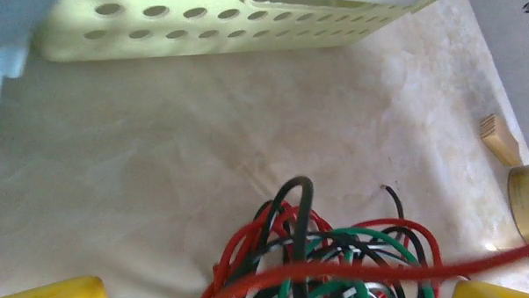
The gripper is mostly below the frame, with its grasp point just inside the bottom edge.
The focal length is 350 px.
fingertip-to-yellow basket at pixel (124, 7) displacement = left: 5cm; up: 7cm; forward: 4cm
